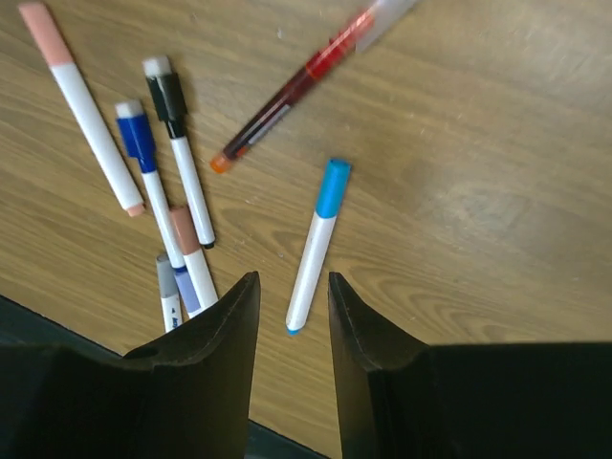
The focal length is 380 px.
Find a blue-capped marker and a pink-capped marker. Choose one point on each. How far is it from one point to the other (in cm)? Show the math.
Blue-capped marker: pixel (338, 169), depth ~ 18.8 cm
Pink-capped marker: pixel (109, 166), depth ~ 22.6 cm
Offset in the image plane ~ 13.6 cm
Depth offset = 22.6 - 18.8 = 3.8 cm
Straight-line distance = sqrt(offset in the image plane**2 + depth offset**2) = sqrt(13.6**2 + 3.8**2) = 14.1 cm
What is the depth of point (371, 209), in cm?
20.5
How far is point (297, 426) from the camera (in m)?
0.31
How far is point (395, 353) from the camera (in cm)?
7.2
